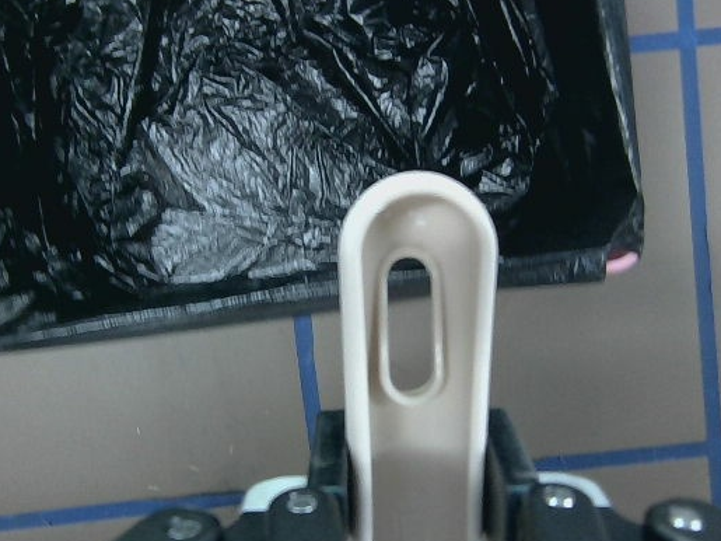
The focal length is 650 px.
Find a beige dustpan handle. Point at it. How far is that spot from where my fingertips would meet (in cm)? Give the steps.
Where the fingertips would meet: at (413, 438), depth ≈ 15.9 cm
Beige dustpan handle: at (416, 442), depth ≈ 15.2 cm
Ahead = object depth - fingertip depth = 15.2 - 15.9 = -0.7 cm
Right of the fingertips ≈ 0.0 cm
Down from the fingertips ≈ -0.1 cm
Total distance = sqrt(ahead^2 + right^2 + down^2) = sqrt((-0.7)^2 + 0.0^2 + (-0.1)^2) = 0.7 cm
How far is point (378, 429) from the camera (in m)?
0.153
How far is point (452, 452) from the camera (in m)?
0.148
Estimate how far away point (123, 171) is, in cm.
36.8
